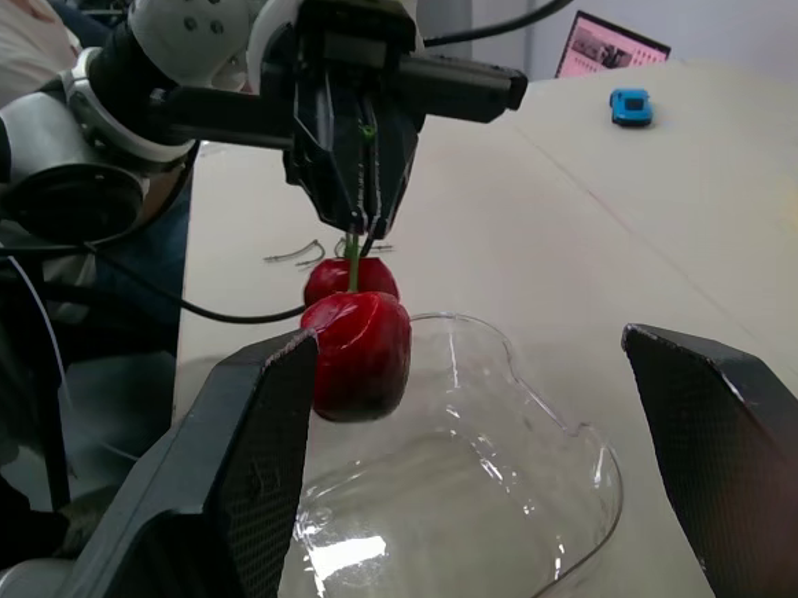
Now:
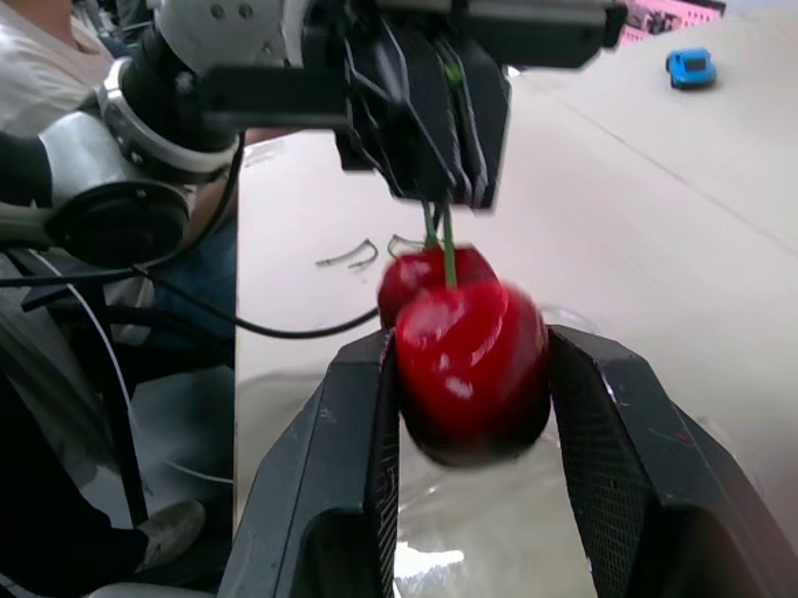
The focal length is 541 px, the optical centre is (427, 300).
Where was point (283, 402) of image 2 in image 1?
hidden
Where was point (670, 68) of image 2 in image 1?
[613, 104]
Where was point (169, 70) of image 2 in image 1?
[138, 68]
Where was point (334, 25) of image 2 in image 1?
[290, 65]
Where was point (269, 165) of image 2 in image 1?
[226, 158]
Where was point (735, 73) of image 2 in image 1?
[668, 115]
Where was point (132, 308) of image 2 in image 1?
[71, 286]
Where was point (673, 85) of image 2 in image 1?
[614, 121]
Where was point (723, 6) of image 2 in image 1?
[668, 49]
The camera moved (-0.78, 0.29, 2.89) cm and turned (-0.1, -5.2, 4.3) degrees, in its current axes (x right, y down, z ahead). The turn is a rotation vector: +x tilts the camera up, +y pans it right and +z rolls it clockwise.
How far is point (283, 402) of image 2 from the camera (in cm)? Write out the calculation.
Same point in image 1: hidden, so can't triangulate
Estimated depth ~ 34.7 cm
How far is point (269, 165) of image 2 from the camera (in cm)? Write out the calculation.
Same point in image 1: (226, 158)
Lens distortion: small
Corrected for the turn = (226, 158) rotated by (0.1, 5.2, -4.3) degrees = (270, 174)
Disparity in y = 174 - 165 = 9 px, too small to triangulate
Estimated depth ~ 67.0 cm
